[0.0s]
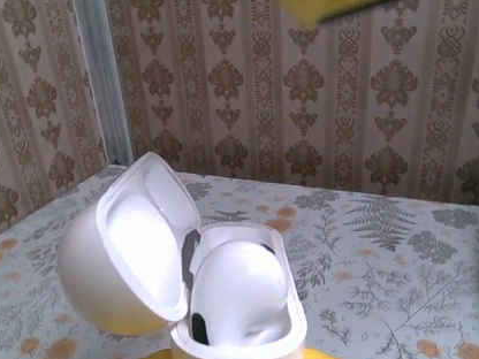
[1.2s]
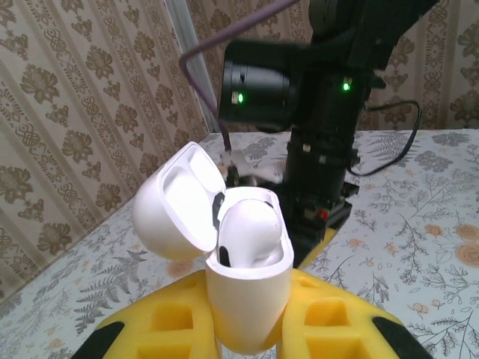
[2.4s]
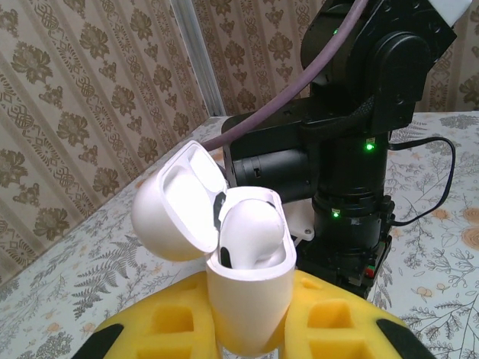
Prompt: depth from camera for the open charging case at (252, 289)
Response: 6.1 centimeters

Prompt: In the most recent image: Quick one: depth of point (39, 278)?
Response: 50.0 centimeters

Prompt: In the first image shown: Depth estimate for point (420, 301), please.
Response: 47.8 centimeters

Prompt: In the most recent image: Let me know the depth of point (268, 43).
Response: 76.3 centimeters

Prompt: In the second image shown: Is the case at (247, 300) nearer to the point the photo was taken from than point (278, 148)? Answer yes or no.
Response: yes

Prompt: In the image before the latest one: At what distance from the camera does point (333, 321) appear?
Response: 7.1 centimeters

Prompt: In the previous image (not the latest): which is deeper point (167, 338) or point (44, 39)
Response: point (44, 39)

